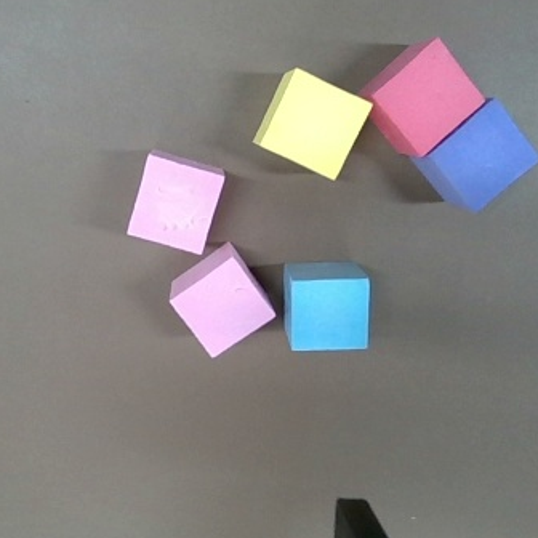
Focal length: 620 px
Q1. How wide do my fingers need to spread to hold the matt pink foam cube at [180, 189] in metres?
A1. 0.059 m.

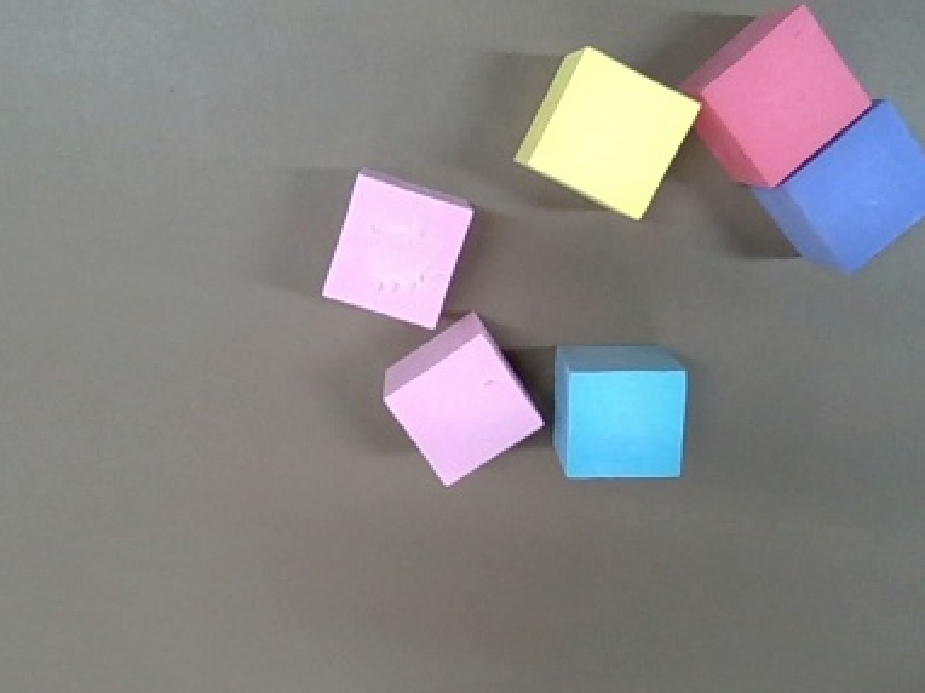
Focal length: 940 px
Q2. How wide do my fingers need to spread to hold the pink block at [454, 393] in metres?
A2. 0.063 m.

